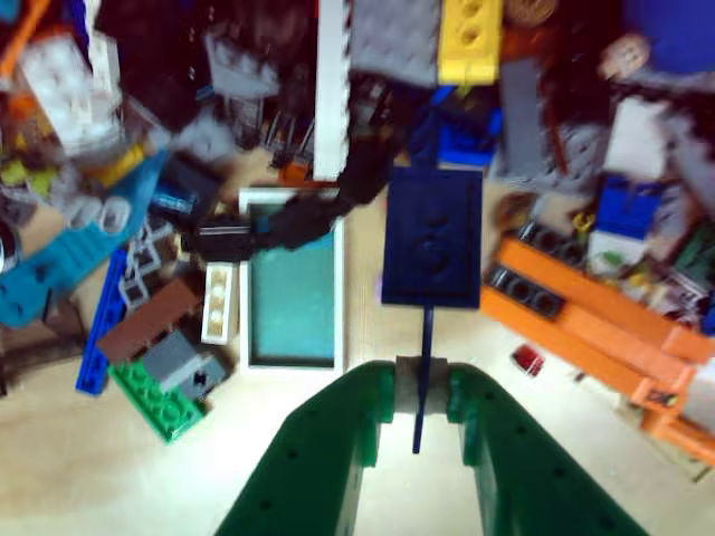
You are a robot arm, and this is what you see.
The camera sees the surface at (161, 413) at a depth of 0.159 m.
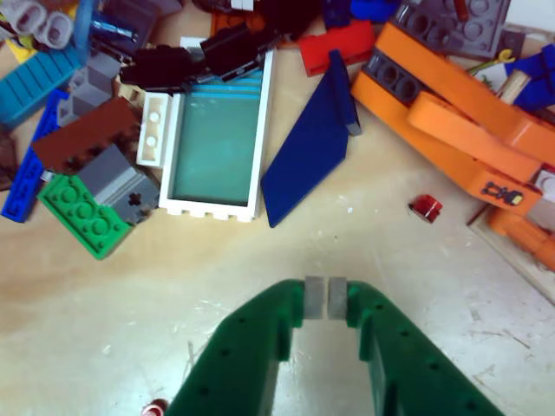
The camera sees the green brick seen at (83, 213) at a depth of 0.120 m.
